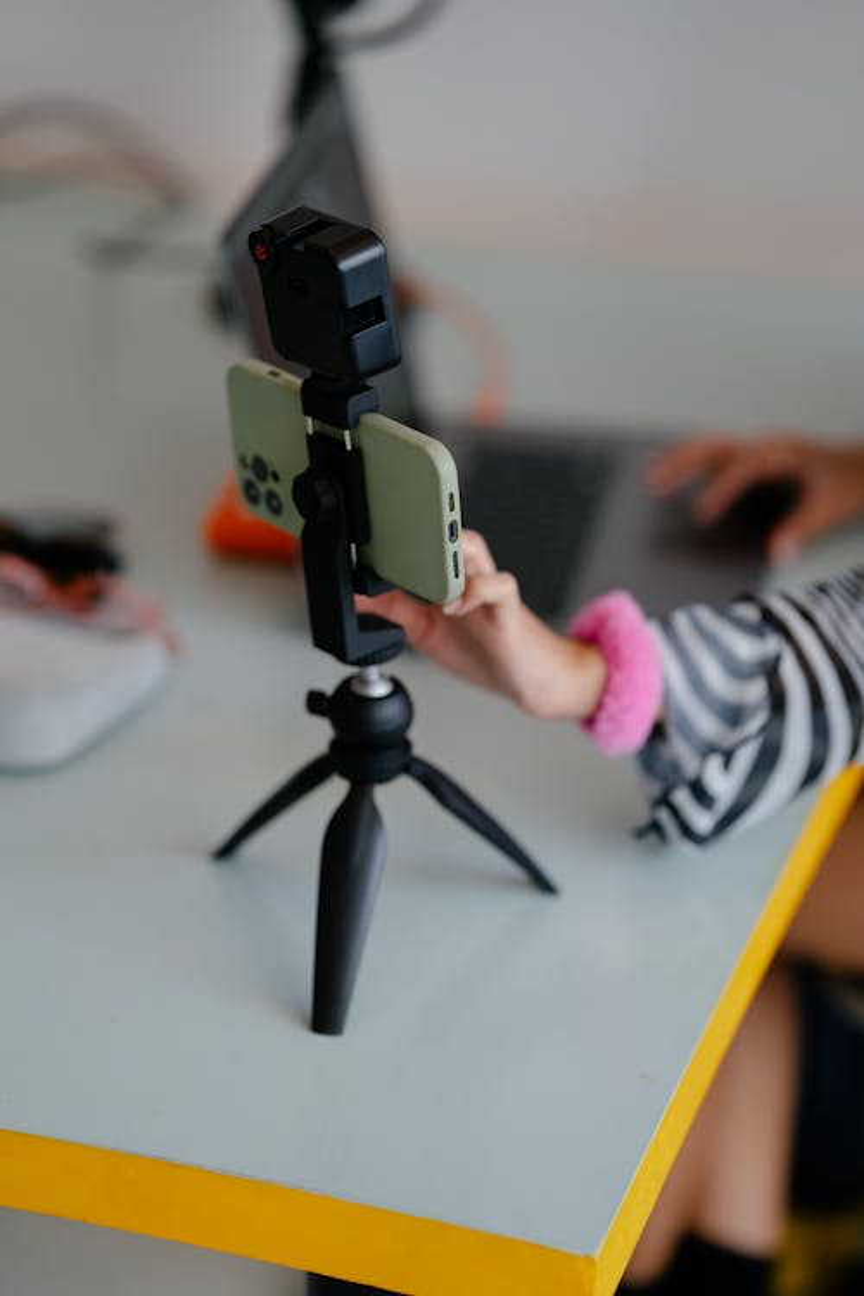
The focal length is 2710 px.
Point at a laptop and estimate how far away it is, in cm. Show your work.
Location: (512, 469)
Edges: (263, 184), (730, 598)
Span in the image = sqrt((730 - 263)**2 + (598 - 184)**2) = 624 px
Real span ~ 31.5 cm
Distance = focal length * real span / span in the image = 2710 * 31.5 / 624 = 136.8 cm
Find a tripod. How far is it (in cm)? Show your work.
Location: (332, 533)
Edges: (318, 215), (339, 1030)
Span in the image = sqrt((339 - 318)**2 + (1030 - 215)**2) = 815 px
Real span ~ 28.8 cm
Distance = focal length * real span / span in the image = 2710 * 28.8 / 815 = 95.8 cm
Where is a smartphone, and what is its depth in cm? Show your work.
Location: (386, 477)
Edges: (228, 394), (462, 559)
Span in the image = sqrt((462 - 228)**2 + (559 - 394)**2) = 286 px
Real span ~ 9.9 cm
Distance = focal length * real span / span in the image = 2710 * 9.9 / 286 = 93.8 cm
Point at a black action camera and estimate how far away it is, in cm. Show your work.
Location: (327, 294)
Edges: (284, 213), (370, 377)
Span in the image = sqrt((370 - 284)**2 + (377 - 213)**2) = 185 px
Real span ~ 6.2 cm
Distance = focal length * real span / span in the image = 2710 * 6.2 / 185 = 90.8 cm
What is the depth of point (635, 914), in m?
1.071
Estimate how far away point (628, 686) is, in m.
1.080
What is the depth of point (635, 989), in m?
1.028
